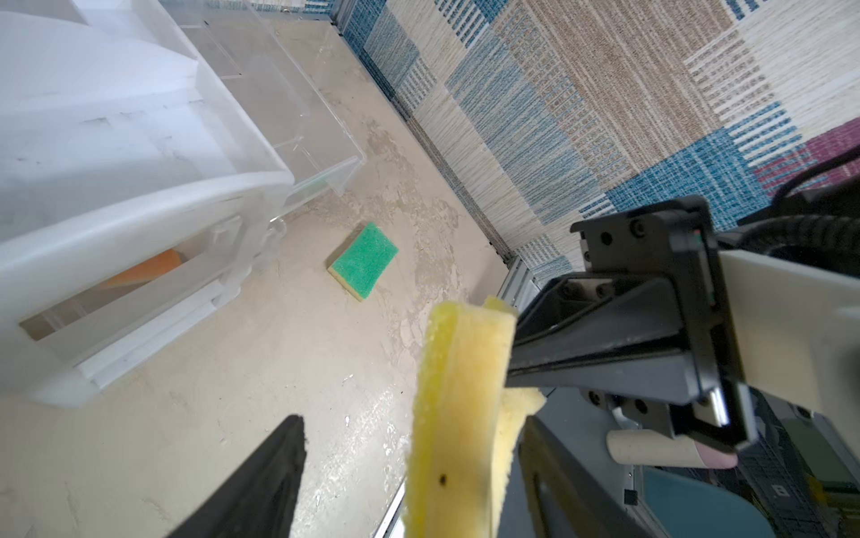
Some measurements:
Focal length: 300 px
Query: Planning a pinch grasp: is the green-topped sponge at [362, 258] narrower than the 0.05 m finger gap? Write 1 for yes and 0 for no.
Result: 0
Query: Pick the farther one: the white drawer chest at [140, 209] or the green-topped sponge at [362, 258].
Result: green-topped sponge
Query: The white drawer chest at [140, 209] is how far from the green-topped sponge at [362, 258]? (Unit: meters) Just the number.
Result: 0.359
